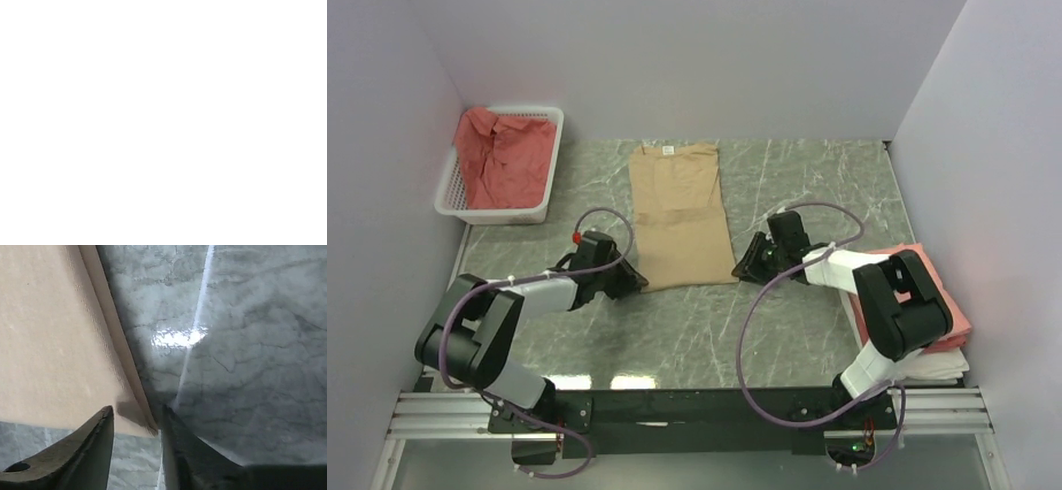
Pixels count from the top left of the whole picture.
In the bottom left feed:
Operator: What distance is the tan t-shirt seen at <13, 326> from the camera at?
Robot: The depth at the tan t-shirt seen at <13, 326> is 18.1 cm.
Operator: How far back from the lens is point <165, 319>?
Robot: The camera sees point <165, 319> at a depth of 12.8 cm.
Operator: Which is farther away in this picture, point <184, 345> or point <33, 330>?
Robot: Out of point <184, 345> and point <33, 330>, the one further from the camera is point <33, 330>.
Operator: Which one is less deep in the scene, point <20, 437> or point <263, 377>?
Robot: Of point <20, 437> and point <263, 377>, the shallower in depth is point <263, 377>.
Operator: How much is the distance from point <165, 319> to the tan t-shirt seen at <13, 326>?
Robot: Straight-line distance, point <165, 319> to the tan t-shirt seen at <13, 326>: 10.8 cm.
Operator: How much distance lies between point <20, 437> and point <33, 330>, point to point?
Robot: The vector from point <20, 437> to point <33, 330> has a length of 14.5 cm.
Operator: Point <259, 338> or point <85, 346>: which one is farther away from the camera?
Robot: When point <259, 338> and point <85, 346> are compared by camera distance, the farther is point <85, 346>.
